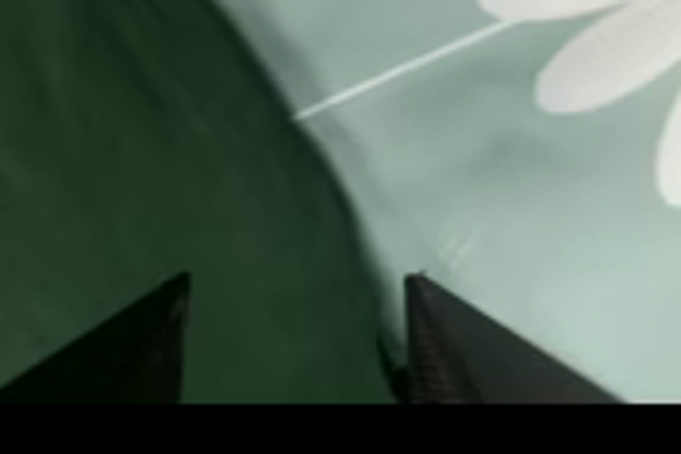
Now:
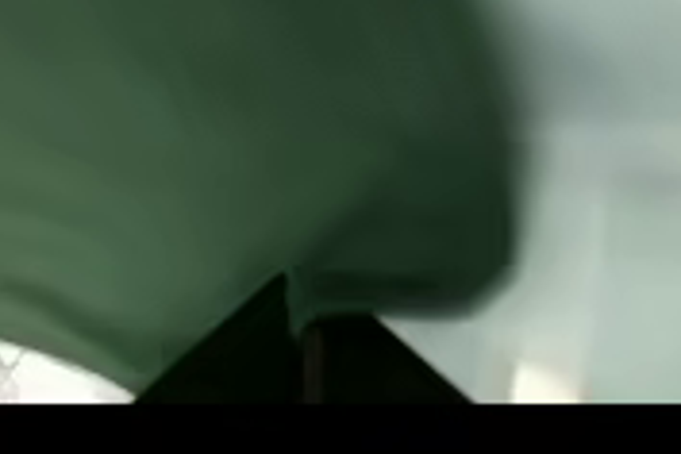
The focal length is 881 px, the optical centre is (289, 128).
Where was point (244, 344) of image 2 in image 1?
on the gripper
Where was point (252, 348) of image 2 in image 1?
on the gripper
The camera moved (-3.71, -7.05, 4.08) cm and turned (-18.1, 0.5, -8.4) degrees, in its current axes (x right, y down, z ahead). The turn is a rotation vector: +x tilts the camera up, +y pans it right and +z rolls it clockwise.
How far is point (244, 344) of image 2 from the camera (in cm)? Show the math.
Match in image 1: it moves with the camera, so can't triangulate
Estimated depth: about 15.1 cm
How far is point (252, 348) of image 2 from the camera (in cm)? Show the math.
Match in image 1: it moves with the camera, so can't triangulate
Estimated depth: about 15.0 cm
